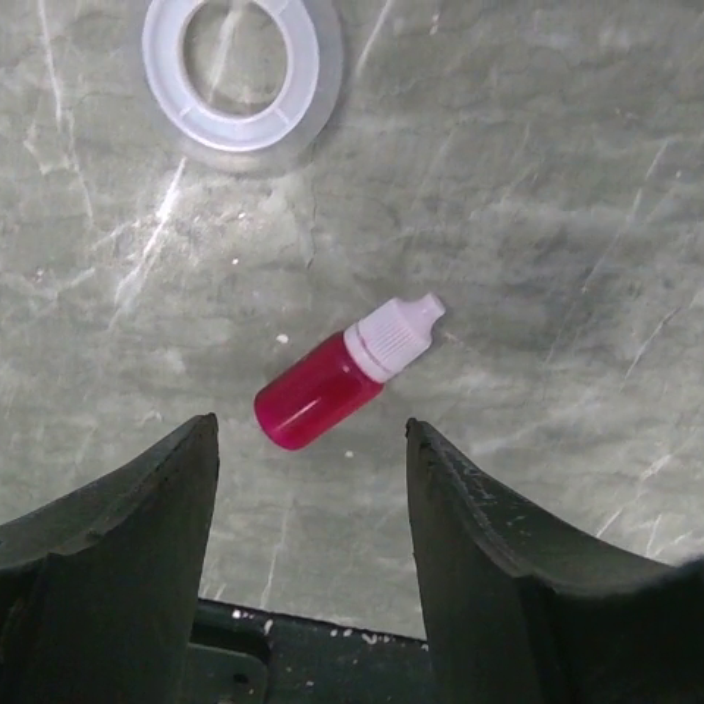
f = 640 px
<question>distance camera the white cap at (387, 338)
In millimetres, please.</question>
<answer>Around 163 millimetres.</answer>
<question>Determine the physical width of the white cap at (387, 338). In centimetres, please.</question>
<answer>Maybe 1.6 centimetres.</answer>
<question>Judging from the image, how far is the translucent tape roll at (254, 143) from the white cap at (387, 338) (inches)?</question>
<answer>About 2.3 inches, straight-line.</answer>
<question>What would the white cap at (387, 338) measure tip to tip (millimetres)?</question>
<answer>Roughly 29 millimetres.</answer>
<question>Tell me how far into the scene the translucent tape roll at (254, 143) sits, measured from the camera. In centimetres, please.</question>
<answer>Looks like 15.4 centimetres.</answer>
